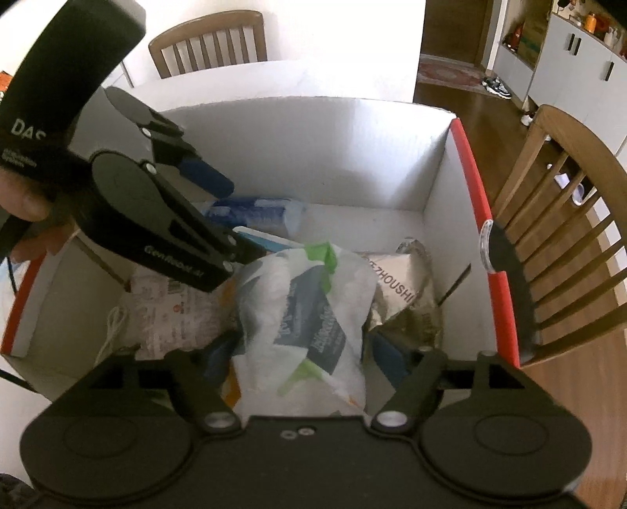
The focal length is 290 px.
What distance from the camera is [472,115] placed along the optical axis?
1602 mm

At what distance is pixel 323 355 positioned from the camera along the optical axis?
0.104 metres

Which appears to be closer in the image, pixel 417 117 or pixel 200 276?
pixel 200 276

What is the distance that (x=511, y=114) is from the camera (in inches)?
64.02

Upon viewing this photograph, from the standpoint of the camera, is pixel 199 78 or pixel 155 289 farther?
pixel 199 78

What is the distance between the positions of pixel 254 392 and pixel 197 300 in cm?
8.0

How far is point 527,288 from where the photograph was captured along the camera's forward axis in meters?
0.528

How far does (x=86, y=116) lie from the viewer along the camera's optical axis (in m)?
0.089

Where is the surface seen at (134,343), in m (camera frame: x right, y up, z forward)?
(-0.145, -0.063, 0.207)

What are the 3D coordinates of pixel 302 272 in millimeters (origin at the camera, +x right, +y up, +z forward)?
(-2, -2, 123)

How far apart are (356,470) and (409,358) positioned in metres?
0.059

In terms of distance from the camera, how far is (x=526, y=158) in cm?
47.7

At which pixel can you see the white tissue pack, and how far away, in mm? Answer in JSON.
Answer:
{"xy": [309, 309], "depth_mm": 114}

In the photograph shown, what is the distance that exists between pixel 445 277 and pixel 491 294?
0.070 metres

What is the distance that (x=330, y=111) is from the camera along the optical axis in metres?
0.179

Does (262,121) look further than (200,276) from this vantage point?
Yes

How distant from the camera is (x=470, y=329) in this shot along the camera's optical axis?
0.130m

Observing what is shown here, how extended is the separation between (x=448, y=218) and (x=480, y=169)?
153.6 cm
